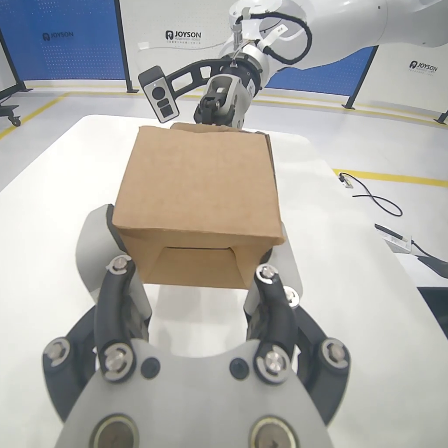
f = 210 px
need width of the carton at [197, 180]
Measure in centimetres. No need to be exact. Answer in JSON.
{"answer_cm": 8}
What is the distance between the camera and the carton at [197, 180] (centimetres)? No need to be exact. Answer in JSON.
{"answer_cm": 11}
